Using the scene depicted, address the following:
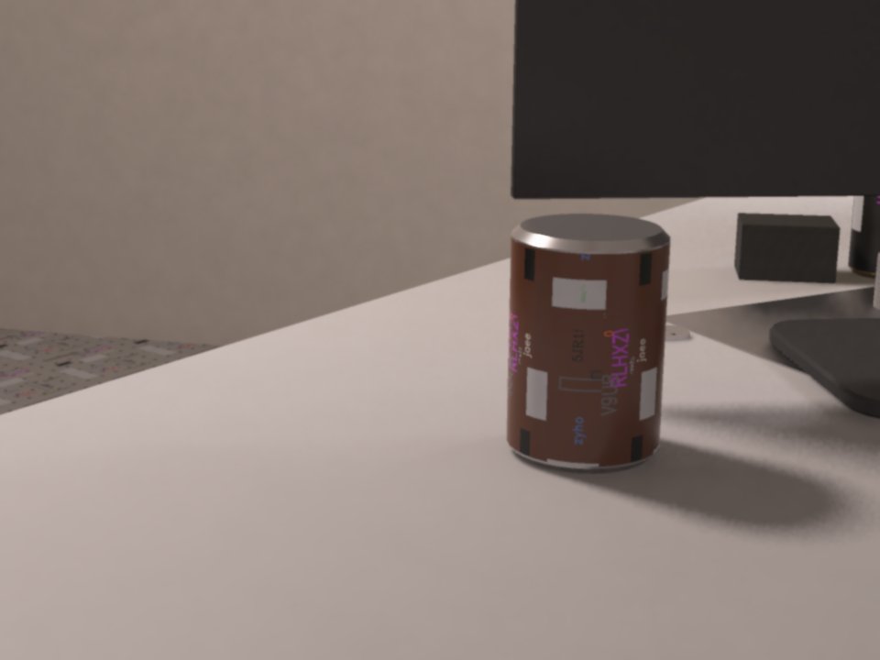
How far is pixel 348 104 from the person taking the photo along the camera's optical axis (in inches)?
143.10

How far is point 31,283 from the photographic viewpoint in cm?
399.3

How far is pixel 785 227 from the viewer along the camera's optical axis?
1.006 m

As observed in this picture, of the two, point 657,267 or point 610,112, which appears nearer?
point 657,267

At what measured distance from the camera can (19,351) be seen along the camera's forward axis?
12.559 feet

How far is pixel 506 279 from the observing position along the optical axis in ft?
3.340

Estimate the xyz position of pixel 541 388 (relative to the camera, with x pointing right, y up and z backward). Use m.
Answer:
(0.046, -0.027, -0.634)

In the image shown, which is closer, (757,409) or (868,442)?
(868,442)

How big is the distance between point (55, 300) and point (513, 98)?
3453mm

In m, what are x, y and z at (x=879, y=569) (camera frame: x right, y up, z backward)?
(0.173, -0.094, -0.544)

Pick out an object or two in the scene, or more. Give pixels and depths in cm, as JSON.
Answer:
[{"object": "box", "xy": [786, 247], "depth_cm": 101.0}]

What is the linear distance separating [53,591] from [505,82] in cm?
310.8

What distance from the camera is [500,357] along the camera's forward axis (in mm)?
822

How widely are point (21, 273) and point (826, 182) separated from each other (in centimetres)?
353.3

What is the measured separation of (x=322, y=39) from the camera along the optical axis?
3.607m

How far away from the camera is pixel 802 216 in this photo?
103.9cm

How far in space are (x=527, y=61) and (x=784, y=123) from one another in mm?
145

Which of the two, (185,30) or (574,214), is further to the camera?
(185,30)
